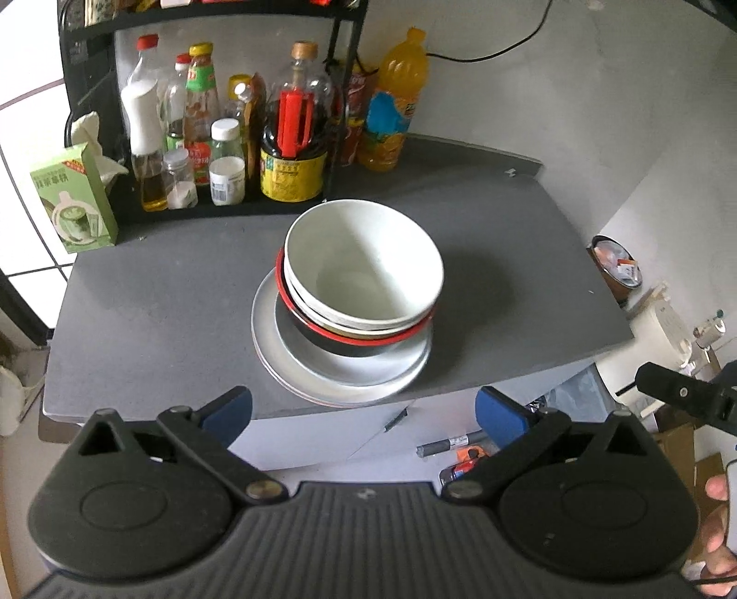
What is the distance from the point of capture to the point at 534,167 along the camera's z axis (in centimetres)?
76.4

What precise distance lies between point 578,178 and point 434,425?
82.1 cm

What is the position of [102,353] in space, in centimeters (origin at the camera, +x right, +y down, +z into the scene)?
(-32.8, 5.9, 34.1)

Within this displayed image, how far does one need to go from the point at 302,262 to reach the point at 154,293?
22.5 cm

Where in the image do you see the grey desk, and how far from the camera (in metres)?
[161, 300], 0.400 metres

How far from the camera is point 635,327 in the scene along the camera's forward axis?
68.0cm

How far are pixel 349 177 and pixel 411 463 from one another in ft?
2.966

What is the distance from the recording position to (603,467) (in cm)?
5.7

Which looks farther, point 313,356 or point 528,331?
point 528,331

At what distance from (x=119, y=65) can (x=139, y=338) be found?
471 millimetres

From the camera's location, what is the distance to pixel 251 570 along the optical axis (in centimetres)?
3.8

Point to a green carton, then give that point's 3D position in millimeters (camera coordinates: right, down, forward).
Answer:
(74,198), at (-386, -144, 324)

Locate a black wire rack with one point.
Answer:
(343, 92)

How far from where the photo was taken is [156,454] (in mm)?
78

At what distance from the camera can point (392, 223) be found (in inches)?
14.36

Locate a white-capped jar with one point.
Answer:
(227, 164)

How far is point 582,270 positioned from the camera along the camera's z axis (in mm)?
618

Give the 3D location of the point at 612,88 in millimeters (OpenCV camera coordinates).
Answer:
(626, -545, 559)

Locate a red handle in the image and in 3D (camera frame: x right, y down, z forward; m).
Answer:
[295, 138], at (-0.089, -0.221, 0.413)

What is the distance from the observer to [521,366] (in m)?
0.460

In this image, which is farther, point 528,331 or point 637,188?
point 637,188
